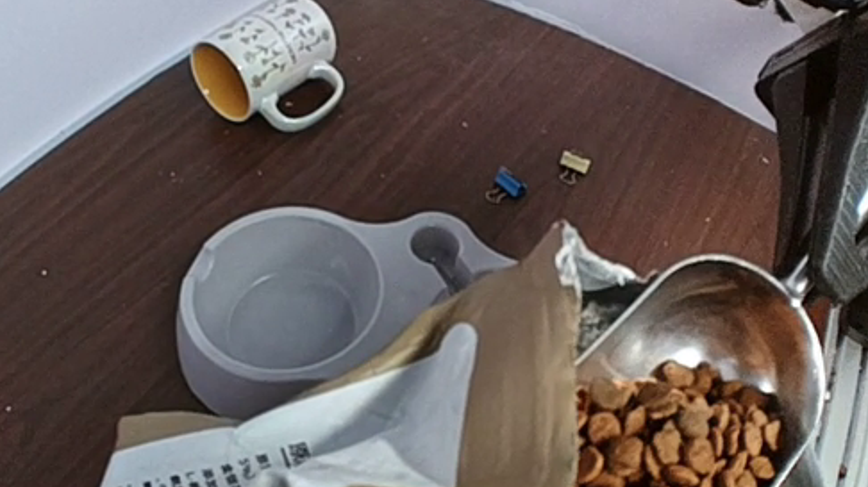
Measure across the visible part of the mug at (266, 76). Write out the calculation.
Real span ~ 13.8 cm
Opposite edges: (212, 108), (336, 36)
Apparent span = sqrt((336 - 212)**2 + (108 - 36)**2) = 143 px
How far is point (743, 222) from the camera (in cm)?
48.6
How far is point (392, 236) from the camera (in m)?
0.406
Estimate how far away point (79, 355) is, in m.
0.405
